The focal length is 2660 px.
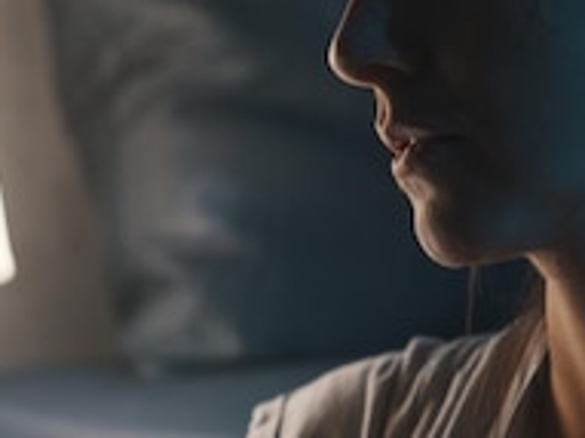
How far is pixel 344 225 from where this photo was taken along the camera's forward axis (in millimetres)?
2275

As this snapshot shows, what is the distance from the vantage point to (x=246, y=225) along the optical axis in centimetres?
225

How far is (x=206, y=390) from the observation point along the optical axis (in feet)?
7.17

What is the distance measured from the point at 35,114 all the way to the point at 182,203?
9.1 inches

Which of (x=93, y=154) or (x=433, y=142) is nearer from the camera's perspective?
(x=433, y=142)

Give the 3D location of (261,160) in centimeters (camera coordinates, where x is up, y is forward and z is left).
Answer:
(5, 226, 3)

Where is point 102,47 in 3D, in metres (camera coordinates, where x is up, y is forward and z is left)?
(0.15, 2.30, 0.16)

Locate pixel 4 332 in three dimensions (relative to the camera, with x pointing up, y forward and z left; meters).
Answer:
(-0.10, 2.45, 0.27)

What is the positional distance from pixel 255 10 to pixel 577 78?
1.14 meters

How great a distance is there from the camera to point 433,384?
137cm

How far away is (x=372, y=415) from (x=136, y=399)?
0.84m

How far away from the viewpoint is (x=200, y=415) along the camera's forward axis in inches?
82.3

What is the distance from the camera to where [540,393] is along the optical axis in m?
1.29

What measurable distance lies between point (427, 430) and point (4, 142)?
1130 millimetres

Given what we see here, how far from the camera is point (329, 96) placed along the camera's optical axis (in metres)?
2.28

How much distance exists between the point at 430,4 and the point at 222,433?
0.89 metres

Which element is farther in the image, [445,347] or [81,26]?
[81,26]

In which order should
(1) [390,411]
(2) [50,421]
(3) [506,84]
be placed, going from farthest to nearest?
(2) [50,421]
(1) [390,411]
(3) [506,84]

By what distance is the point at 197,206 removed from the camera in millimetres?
2255

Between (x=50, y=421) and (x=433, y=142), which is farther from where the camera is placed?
(x=50, y=421)

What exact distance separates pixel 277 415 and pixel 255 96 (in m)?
0.88

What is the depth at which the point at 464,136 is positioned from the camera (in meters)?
1.16

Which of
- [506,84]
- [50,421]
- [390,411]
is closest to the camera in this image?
[506,84]
